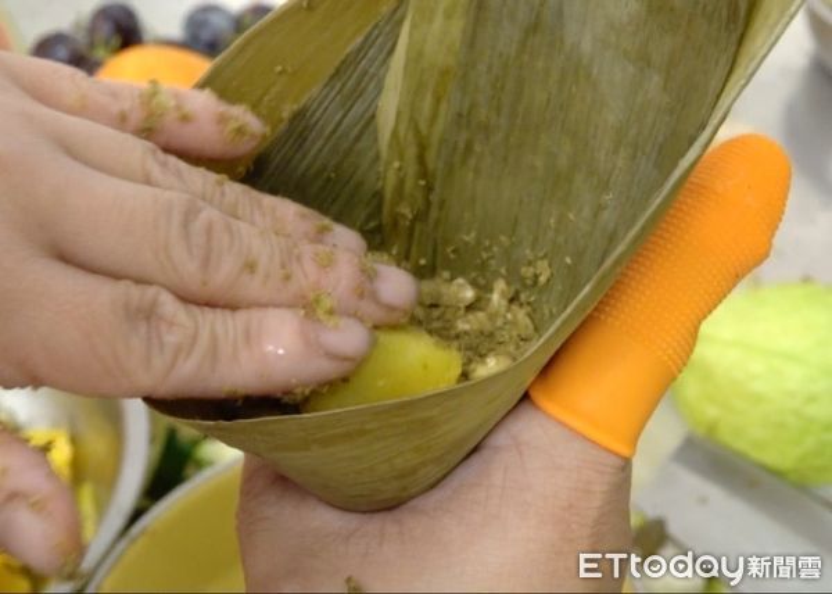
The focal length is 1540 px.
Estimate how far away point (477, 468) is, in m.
0.39
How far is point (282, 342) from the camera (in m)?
0.36
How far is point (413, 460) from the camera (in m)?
0.37
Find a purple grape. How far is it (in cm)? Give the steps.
Position in the image: (61, 49)
Opposite edges: (35, 45), (88, 56)
Size in the image = sqrt((88 - 35)^2 + (56 - 45)^2) = 54 px
True size ≈ 2.4 cm
Depth = focal length * true size / size in the image = 1540 * 2.4 / 54 = 68.4 cm
